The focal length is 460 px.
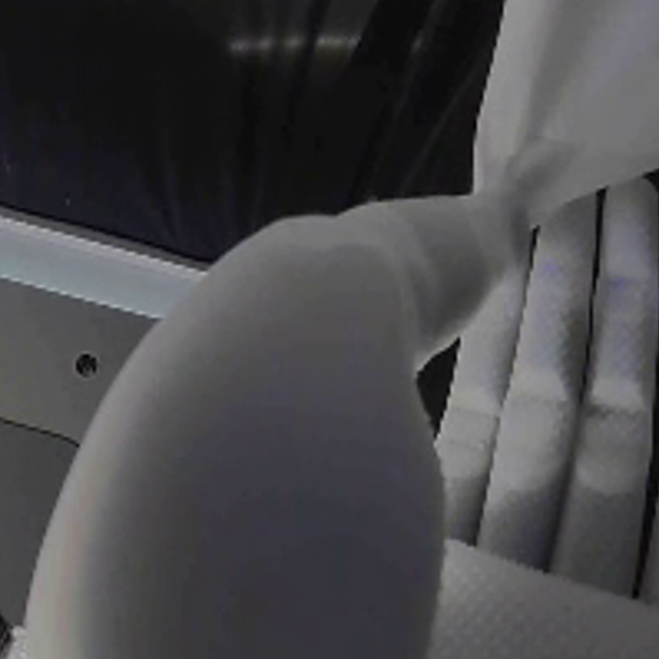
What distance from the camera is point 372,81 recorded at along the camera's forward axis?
124.0 centimetres

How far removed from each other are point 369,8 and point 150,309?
1034mm

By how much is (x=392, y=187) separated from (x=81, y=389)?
106.0cm

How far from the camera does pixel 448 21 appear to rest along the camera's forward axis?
1039 mm

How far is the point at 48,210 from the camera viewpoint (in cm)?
150.2

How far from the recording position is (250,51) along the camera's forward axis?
1.20 meters

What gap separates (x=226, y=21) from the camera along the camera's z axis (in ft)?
3.77

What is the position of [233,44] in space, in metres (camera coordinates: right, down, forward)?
(-0.286, -0.647, 1.187)

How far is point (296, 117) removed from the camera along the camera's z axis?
1320 mm

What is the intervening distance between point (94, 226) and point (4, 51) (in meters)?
0.59

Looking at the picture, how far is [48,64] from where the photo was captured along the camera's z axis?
117.6cm

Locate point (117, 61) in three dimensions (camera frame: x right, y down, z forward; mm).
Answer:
(-646, -634, 1194)

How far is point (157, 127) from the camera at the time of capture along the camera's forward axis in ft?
4.36

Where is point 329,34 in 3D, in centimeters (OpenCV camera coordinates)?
(-1.2, -66.2, 117.0)

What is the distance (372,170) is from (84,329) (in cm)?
101.7

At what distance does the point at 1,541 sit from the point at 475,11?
157.5 centimetres

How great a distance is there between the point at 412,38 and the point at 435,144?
26.4cm

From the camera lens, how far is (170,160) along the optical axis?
4.598 ft
